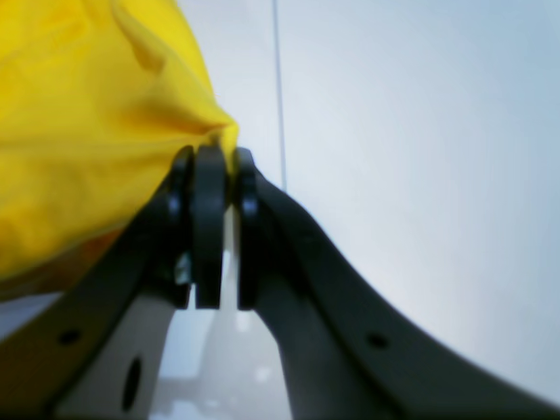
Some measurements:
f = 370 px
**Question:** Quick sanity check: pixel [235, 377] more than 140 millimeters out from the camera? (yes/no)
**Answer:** yes

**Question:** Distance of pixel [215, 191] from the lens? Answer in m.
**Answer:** about 0.090 meters

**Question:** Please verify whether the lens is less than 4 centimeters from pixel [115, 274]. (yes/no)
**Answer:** no

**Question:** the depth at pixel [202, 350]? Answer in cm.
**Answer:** about 22.4 centimeters

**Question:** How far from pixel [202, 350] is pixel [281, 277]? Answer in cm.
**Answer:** about 16.7 centimeters

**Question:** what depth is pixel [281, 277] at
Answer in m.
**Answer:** about 0.081 meters

